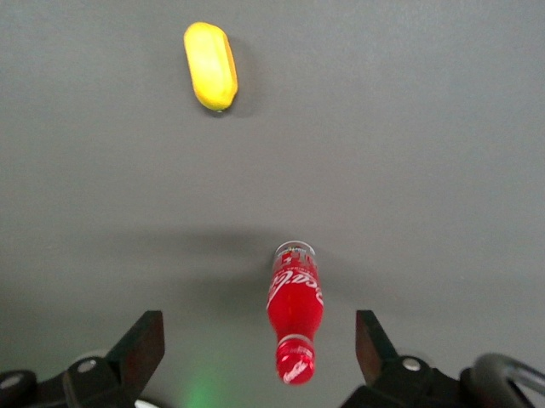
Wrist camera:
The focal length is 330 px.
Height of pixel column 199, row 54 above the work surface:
4.3 cm
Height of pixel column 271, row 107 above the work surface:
0.0 cm
